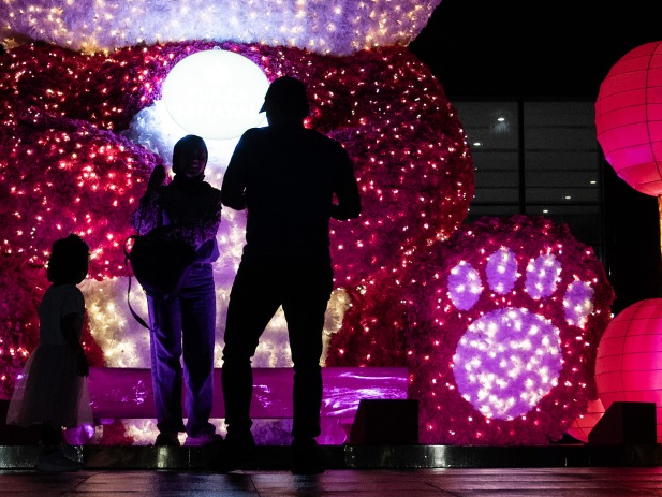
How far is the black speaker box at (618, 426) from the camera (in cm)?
818.0
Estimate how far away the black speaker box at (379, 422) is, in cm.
800.0
